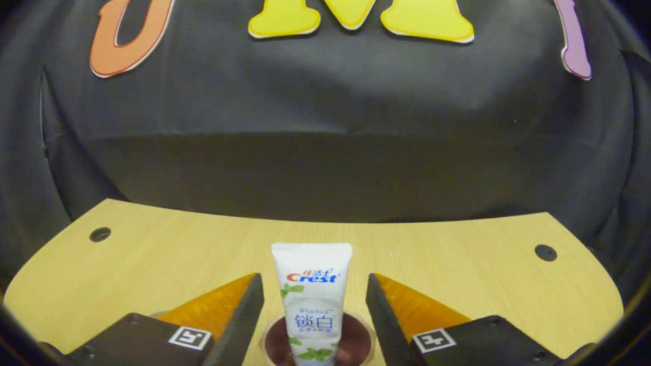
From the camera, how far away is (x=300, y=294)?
0.140 m

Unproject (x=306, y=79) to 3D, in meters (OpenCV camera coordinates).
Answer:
(-0.028, -0.177, 0.336)

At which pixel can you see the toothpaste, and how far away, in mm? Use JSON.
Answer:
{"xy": [312, 306], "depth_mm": 140}

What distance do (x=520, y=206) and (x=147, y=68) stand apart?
2.729 feet

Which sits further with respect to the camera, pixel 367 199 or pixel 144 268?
pixel 367 199

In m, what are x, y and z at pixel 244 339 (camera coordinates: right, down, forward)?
(-0.039, 0.088, 0.091)

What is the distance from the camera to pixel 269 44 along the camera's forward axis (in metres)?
0.313

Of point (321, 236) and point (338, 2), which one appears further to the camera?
point (321, 236)

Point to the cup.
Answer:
[353, 355]

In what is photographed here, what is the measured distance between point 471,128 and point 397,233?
9.61 inches

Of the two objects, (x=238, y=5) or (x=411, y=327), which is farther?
(x=238, y=5)

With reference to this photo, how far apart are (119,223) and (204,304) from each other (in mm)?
474

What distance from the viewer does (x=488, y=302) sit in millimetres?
236

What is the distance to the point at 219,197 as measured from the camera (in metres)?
0.440

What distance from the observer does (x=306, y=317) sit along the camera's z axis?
0.463ft

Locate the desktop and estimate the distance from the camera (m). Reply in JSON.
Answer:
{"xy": [473, 274], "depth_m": 0.294}

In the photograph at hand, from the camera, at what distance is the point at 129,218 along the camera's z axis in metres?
0.403

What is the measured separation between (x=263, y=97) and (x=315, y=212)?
250 millimetres

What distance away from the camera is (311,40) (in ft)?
1.009

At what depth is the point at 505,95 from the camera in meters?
0.296
